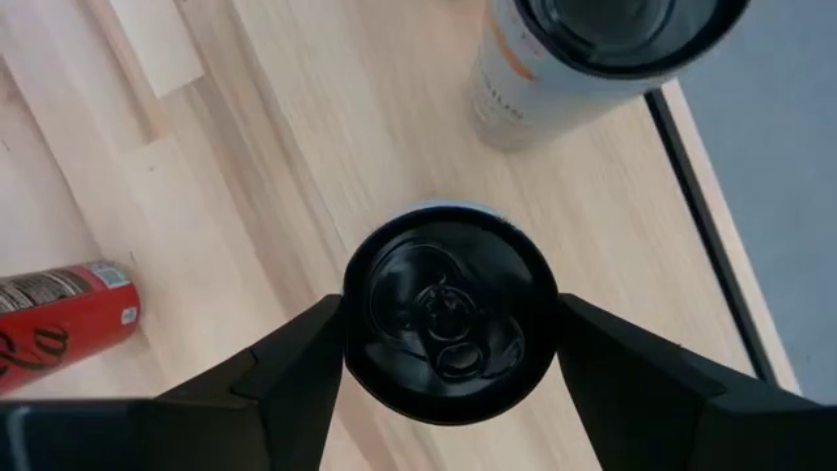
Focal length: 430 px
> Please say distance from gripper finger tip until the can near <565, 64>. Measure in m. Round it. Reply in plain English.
The can near <565, 64> lies roughly 0.06 meters from the fingertips.
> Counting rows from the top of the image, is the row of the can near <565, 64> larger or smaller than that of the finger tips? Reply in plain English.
The row number is smaller for the can near <565, 64>.
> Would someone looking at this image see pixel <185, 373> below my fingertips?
Yes.
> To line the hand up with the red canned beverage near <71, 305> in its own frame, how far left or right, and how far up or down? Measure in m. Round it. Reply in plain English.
Aligning the claw with the red canned beverage near <71, 305> in the gripper's frame takes 0.22 meters to the left and 0.07 meters down.
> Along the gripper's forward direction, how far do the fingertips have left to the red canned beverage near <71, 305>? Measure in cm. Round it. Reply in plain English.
Along the gripper's pointing direction, the red canned beverage near <71, 305> lies ahead of the fingertips by 13 centimeters.
